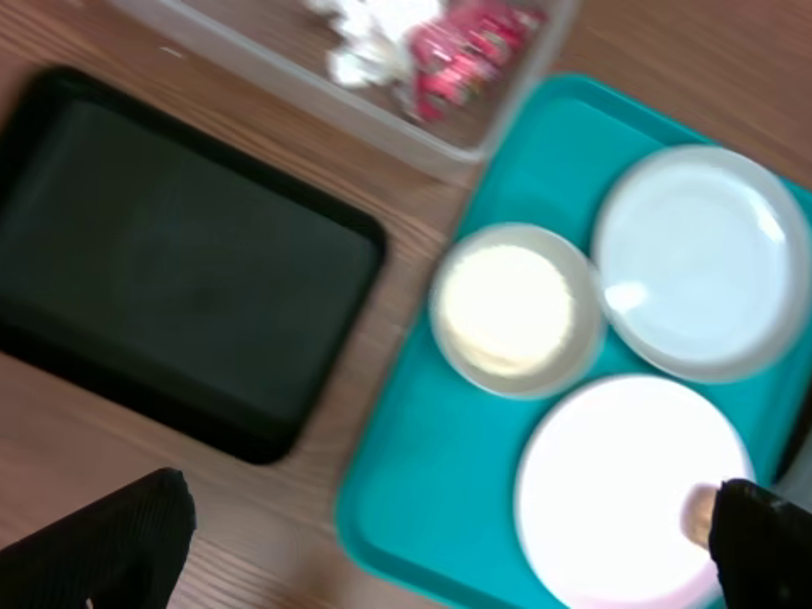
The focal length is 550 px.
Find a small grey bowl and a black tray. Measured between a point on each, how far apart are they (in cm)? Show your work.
Small grey bowl: pixel (537, 386), depth ≈ 39.8 cm
Black tray: pixel (141, 261), depth ≈ 39.7 cm
Gap in the image plane ≈ 30.1 cm
Depth gap = 39.8 - 39.7 = 0.1 cm
Straight-line distance = sqrt(gap in the image plane^2 + depth gap^2) = sqrt(30.1^2 + 0.1^2) = 30.1 cm
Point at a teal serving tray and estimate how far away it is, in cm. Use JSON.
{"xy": [423, 510], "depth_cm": 41.2}
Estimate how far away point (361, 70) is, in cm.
40.7
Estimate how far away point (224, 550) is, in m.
0.395
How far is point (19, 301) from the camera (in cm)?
38.5
